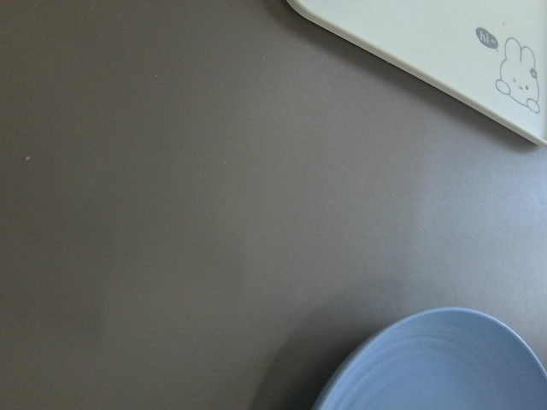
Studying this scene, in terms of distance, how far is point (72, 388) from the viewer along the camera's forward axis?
0.18 meters

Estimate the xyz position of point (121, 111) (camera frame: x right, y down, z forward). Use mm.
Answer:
(-81, -51, 211)

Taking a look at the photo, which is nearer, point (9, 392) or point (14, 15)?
point (9, 392)

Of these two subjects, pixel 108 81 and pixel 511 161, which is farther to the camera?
pixel 511 161

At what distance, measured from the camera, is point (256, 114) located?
0.24 metres

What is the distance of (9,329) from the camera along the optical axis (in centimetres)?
17.7

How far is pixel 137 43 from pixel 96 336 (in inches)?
6.13

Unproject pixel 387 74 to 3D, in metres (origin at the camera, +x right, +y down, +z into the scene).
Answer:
(0.084, -0.098, 0.293)

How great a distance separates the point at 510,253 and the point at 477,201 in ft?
0.17

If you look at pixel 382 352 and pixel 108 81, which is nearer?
pixel 108 81

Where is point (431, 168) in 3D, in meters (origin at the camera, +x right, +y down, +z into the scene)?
(0.118, -0.029, 0.298)

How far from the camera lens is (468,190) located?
311 millimetres

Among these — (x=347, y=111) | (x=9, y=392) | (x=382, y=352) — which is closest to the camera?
(x=9, y=392)

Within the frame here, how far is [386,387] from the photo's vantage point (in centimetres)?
24.8

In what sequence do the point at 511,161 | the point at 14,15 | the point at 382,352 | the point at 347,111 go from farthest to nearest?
the point at 511,161 > the point at 347,111 > the point at 382,352 > the point at 14,15

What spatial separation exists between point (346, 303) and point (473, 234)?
0.420 ft

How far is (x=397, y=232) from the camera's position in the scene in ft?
0.91

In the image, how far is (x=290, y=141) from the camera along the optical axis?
0.823 feet

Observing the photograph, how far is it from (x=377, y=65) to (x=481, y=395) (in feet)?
0.81

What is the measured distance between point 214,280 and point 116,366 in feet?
0.20

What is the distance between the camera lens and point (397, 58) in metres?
0.29

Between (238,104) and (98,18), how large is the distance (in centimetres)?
8.7

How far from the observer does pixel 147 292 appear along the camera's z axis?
0.667 feet
